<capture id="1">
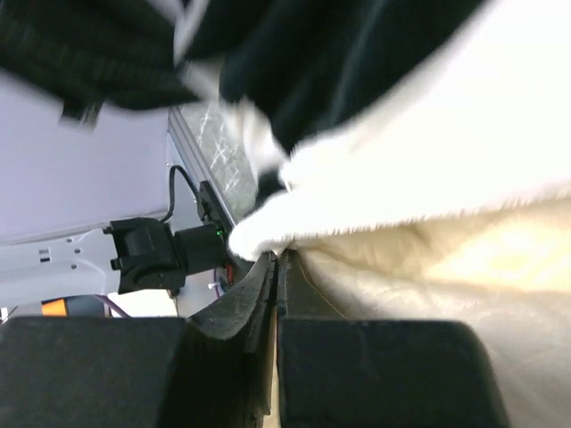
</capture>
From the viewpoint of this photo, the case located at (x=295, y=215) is 5 inches away.
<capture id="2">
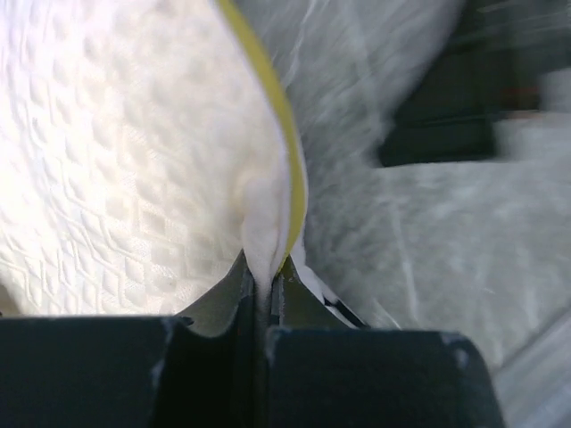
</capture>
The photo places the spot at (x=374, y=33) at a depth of 12 inches.
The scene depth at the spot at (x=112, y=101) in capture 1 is 8 inches.
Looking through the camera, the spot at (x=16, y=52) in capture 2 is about 9 inches away.
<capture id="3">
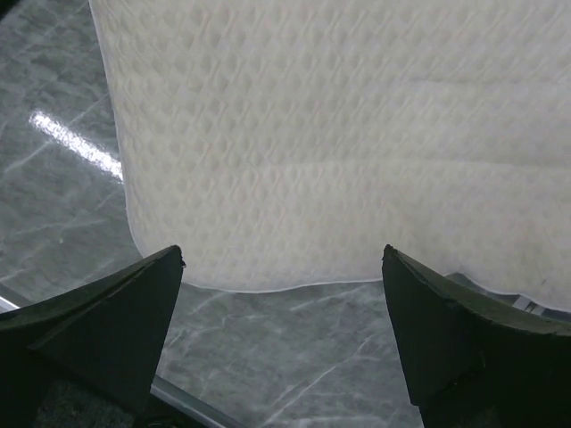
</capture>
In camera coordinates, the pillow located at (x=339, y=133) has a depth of 10 inches.
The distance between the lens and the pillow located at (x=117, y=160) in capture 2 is 9 inches.
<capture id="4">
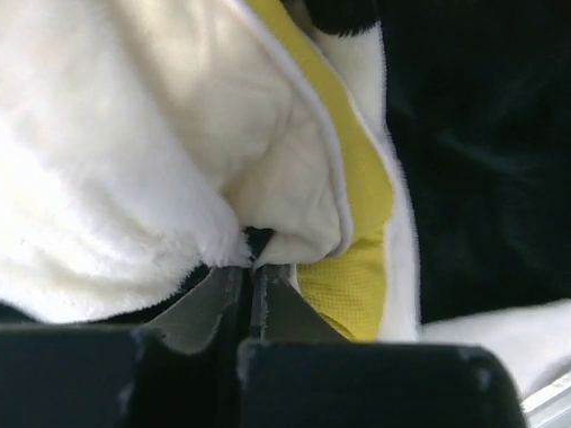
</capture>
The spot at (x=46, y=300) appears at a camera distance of 5 inches.
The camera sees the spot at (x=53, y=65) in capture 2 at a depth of 9 inches.
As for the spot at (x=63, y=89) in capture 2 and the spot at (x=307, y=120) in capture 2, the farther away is the spot at (x=307, y=120) in capture 2.
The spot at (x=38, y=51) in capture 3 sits 13 inches from the camera.
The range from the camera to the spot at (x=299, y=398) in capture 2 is 1 inch.
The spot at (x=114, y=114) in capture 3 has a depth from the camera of 10 inches.
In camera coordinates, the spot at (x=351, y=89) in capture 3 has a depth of 9 inches.
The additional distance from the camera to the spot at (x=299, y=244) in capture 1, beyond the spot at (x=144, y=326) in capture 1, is 4 inches.
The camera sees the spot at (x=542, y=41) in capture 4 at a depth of 6 inches.
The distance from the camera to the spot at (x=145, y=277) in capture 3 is 5 inches.
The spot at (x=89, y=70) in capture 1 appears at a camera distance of 7 inches.
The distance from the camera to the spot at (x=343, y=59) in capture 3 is 9 inches.
